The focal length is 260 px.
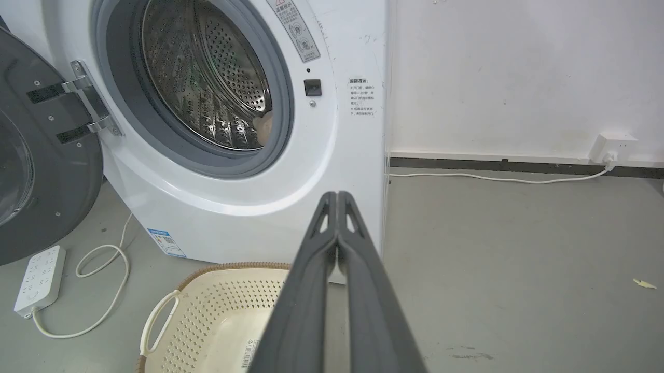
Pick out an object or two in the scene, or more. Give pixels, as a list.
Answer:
- white power strip [39,280]

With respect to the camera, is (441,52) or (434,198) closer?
(441,52)

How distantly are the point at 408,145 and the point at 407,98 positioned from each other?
176mm

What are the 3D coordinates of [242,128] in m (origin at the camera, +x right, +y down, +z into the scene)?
(-0.248, -0.160, 0.736)

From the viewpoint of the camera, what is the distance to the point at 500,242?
2.211 feet

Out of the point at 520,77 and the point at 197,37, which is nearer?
the point at 197,37

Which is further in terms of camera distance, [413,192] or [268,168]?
[413,192]

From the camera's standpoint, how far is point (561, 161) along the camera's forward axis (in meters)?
0.808

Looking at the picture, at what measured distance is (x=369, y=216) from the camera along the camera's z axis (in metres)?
0.435

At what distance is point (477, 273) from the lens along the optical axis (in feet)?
2.010

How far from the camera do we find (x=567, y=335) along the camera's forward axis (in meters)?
0.480

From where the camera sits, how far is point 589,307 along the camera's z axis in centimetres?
51.2

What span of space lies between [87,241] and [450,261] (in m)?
1.177

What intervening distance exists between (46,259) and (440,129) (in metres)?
1.342

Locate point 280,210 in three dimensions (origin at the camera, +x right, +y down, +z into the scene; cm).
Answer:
(-9.0, 5.1, 48.1)

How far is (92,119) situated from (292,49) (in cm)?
41.2

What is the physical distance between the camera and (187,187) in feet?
1.770

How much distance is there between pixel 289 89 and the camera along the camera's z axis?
1.176ft
